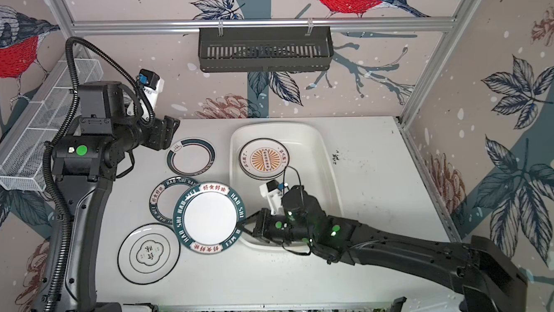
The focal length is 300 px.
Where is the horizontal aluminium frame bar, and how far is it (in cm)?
(132, 27), 90.1 cm
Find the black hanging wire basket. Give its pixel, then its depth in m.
(222, 49), 0.958 m
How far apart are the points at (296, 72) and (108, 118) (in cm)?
79.4
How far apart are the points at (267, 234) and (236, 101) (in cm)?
67.1
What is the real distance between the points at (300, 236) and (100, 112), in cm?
45.3
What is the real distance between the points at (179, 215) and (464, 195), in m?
0.858
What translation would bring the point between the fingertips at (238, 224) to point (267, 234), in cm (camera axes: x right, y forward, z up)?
6.8, -8.0, 0.0
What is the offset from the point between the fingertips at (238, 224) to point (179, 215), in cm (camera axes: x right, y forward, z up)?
-14.6, 0.3, 2.2
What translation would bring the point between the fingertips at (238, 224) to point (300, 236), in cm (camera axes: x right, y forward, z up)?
13.5, -11.1, 0.4
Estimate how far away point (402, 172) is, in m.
1.079
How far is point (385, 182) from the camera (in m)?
1.054
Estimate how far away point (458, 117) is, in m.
0.941
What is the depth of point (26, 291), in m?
0.769
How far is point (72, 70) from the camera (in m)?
0.461
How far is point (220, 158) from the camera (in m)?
1.120
